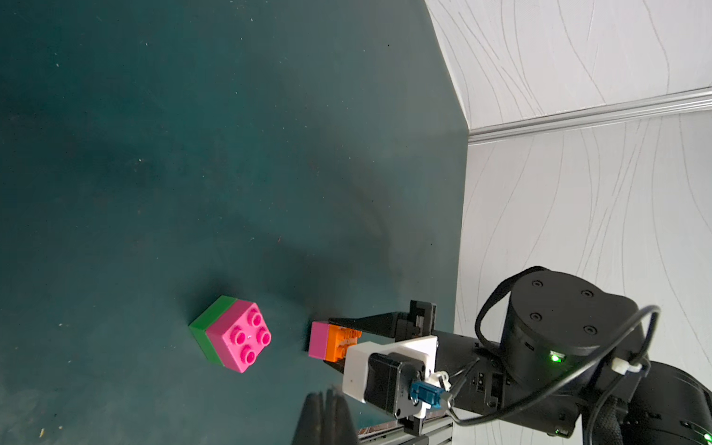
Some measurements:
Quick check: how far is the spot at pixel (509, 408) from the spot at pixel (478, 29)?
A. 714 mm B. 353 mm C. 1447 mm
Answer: A. 714 mm
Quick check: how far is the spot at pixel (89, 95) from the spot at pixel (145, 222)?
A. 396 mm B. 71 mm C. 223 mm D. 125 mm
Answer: B. 71 mm
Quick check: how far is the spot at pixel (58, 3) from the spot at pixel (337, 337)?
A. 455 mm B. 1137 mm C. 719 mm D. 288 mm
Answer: D. 288 mm
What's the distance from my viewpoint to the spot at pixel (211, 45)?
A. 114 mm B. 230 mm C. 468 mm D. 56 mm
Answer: B. 230 mm
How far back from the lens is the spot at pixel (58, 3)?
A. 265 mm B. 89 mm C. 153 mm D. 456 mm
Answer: C. 153 mm
